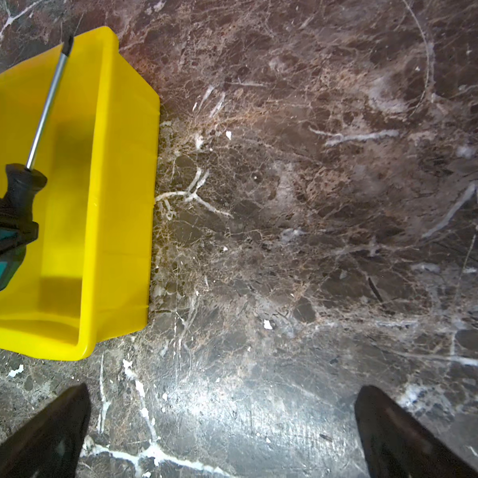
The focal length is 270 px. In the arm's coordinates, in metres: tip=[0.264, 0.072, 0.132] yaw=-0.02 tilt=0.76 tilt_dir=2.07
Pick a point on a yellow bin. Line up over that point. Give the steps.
Yellow bin: at (73, 301)
Where the gripper would land: (284, 343)
Offset right in the picture ≈ -0.216 m
Offset up in the picture ≈ 0.028 m
Picture right, in the arm's axes = (cos(yaw), sin(yaw)) = (cos(-0.02), sin(-0.02)) = (1.000, -0.020)
Picture up, in the arm's axes = (-sin(yaw), cos(yaw)) = (0.020, 1.000)
Move = offset right × picture right + offset up × picture up = -0.216 × (1.000, -0.020) + 0.028 × (0.020, 1.000) = (-0.215, 0.032) m
Goal = tip + move = (0.264, 0.072) + (-0.215, 0.032) = (0.049, 0.104) m
Length of the move = √((-0.215)² + 0.032²) = 0.217 m
Lined up before the move (within 0.02 m)? 0.217 ≥ 0.02, so no
